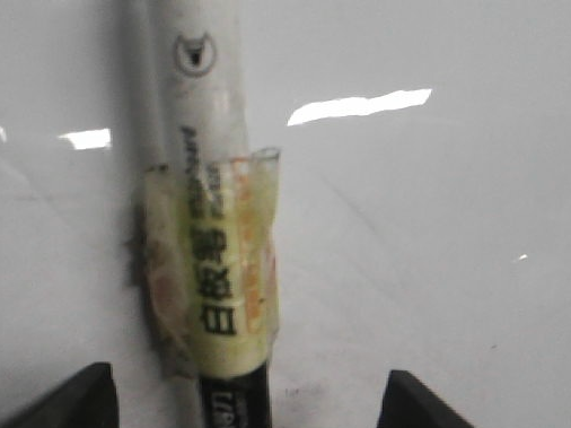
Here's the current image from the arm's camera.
In the wrist camera image, pointing straight at the marker near [221, 191] requires the gripper to move up.
